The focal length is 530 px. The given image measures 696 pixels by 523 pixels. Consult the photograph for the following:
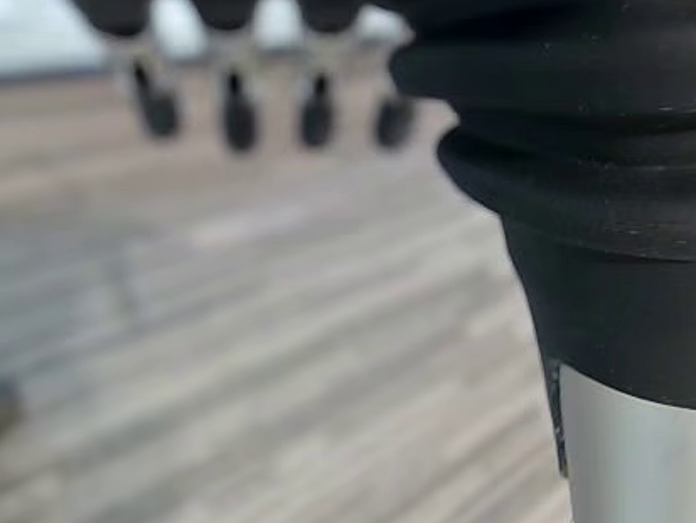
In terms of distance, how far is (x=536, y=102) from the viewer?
0.072 metres

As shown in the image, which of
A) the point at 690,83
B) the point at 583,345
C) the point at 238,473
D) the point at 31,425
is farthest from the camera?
the point at 238,473

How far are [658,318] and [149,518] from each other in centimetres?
60.6

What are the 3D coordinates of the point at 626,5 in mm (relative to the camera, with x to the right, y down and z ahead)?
(32, -30, 64)

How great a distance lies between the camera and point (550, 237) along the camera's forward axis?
85 mm

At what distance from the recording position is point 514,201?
0.084 m

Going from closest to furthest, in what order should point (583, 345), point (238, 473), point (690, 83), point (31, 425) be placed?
point (690, 83), point (583, 345), point (31, 425), point (238, 473)

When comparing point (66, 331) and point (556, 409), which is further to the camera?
point (66, 331)

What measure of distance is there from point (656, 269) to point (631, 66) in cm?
3.1

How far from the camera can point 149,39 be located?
0.148 meters

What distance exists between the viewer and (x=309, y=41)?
5.92 inches

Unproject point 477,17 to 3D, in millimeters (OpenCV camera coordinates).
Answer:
(18, -34, 74)

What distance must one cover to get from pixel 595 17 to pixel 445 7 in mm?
20

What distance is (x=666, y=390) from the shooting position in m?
0.090

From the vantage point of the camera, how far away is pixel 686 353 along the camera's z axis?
86mm

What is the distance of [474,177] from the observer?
0.089 m

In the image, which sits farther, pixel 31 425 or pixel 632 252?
pixel 31 425

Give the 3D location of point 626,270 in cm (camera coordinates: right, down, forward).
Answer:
(4.1, 0.1, 8.4)

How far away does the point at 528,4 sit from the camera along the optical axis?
0.225ft

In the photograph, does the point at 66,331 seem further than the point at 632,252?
Yes

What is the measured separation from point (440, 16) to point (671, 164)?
37 mm

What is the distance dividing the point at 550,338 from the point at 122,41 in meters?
0.121

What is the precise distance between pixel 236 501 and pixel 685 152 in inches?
25.23
